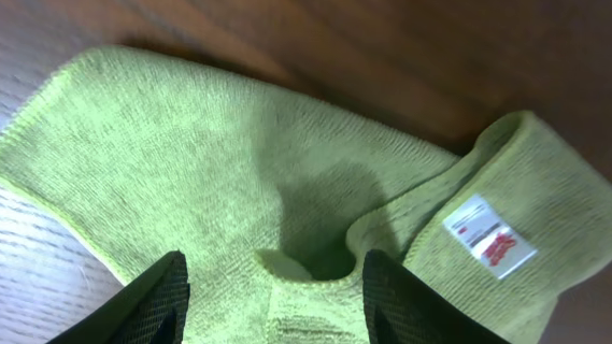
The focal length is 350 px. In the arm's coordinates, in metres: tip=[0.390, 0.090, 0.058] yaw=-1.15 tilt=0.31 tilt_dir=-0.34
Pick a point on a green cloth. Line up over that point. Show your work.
Green cloth: pixel (174, 155)
Going straight down, the gripper lands at: (241, 200)
Gap right in the picture ~ -0.027 m
Gap up in the picture ~ 0.022 m
Picture right, in the arm's axes = (cos(yaw), sin(yaw)) = (cos(-1.15), sin(-1.15)) = (0.408, -0.913)
Picture up, in the arm's axes = (-sin(yaw), cos(yaw)) = (0.913, 0.408)
Move = gap right * picture right + gap up * picture up = -0.027 * (0.408, -0.913) + 0.022 * (0.913, 0.408) = (0.009, 0.034) m
Target = tip + move = (0.390, 0.090) + (0.009, 0.034) = (0.399, 0.124) m
Distance to move = sqrt(0.009**2 + 0.034**2) = 0.035 m
Lined up already (within 0.02 m)? 0.035 >= 0.02, so no
